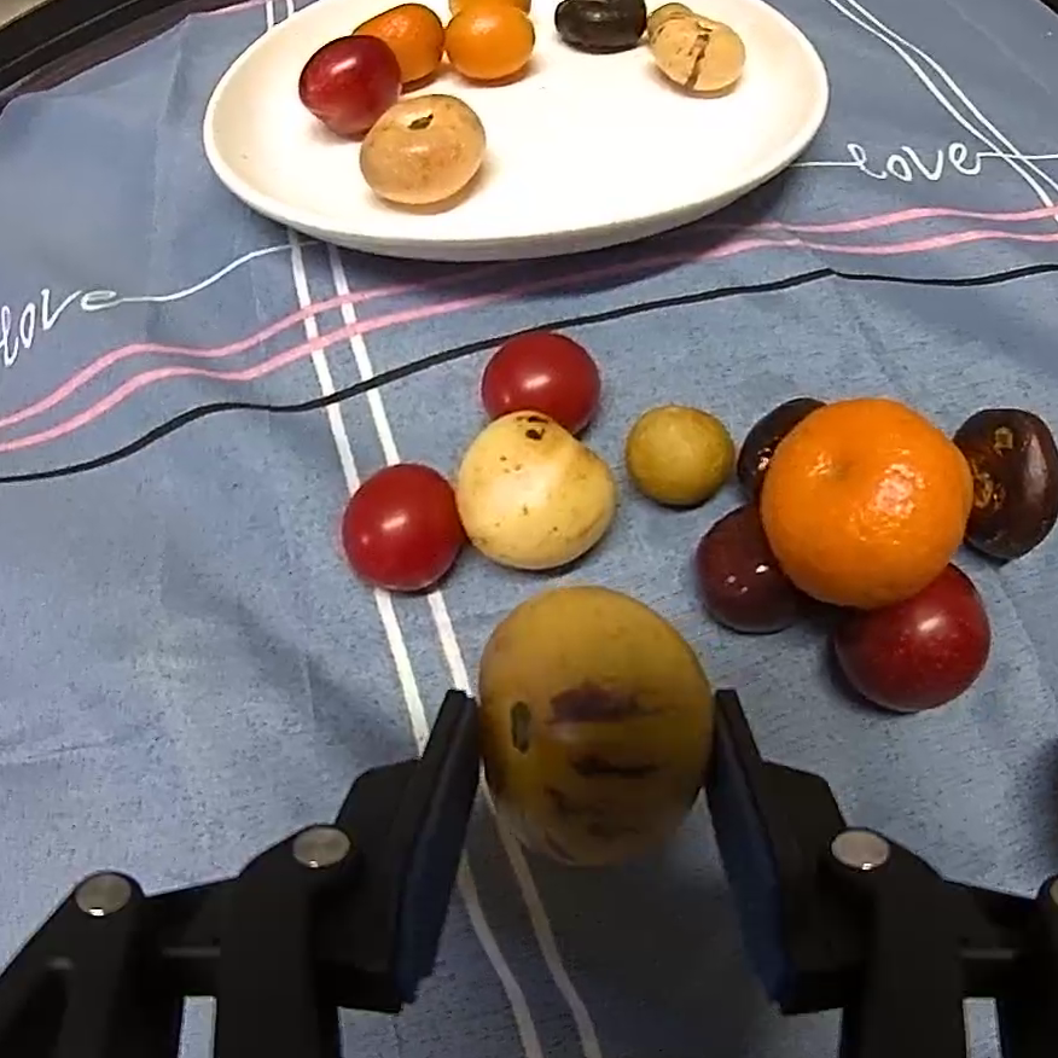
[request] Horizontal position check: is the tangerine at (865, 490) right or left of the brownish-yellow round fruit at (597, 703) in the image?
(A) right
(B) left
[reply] A
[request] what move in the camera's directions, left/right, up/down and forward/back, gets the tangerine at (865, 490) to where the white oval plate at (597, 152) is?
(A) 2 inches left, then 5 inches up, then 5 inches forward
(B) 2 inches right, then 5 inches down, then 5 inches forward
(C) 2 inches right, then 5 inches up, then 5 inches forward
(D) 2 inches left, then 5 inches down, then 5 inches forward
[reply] A
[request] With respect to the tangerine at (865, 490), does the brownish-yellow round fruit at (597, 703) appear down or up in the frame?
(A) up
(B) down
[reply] B
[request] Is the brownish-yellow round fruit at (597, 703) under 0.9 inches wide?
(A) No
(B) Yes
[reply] A
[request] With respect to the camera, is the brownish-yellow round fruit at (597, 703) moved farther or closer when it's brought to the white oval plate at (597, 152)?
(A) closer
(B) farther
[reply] B
